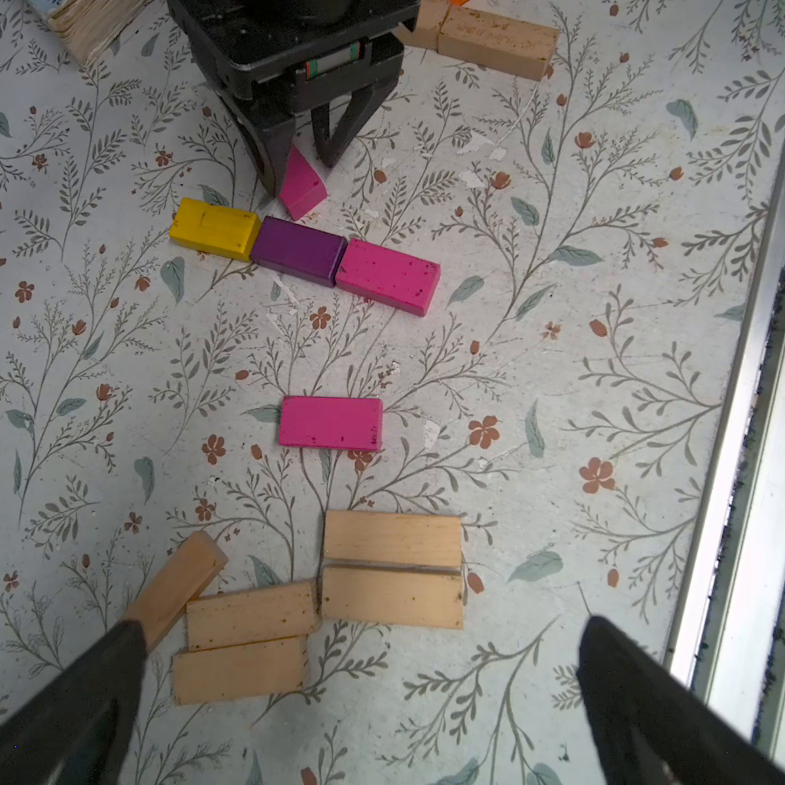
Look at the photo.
How far is the tan block located at column 256, row 668 from the end of the gripper fingers? (in cm) Round it. -> 18 cm
Sideways, where's the yellow block located at column 212, row 230 compared to the fingertips? (in cm) Round it. -> Left by 10 cm
Tell the distance of the fingers tips to the magenta block located at column 334, row 423. (in cm) Round it. -> 17 cm
What is the up/down distance the TCP must travel in the tool frame to align with the yellow block located at column 212, row 230? (in cm) Round it. -> Up by 4 cm
how far away is the yellow block located at column 212, row 230 from the camera in this shot
(in cm) Round it. -> 30 cm
